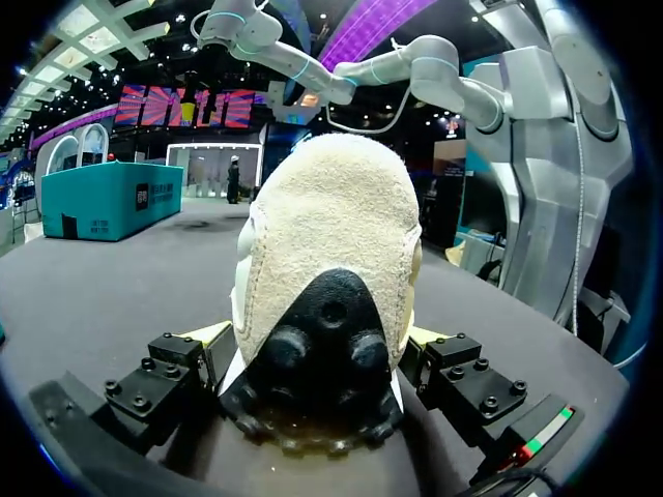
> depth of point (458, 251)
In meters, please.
1.761
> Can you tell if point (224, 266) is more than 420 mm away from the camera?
No.
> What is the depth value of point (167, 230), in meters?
0.370
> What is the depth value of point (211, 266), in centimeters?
24.4
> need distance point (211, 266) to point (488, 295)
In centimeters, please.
37.6
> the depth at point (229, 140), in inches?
185.9
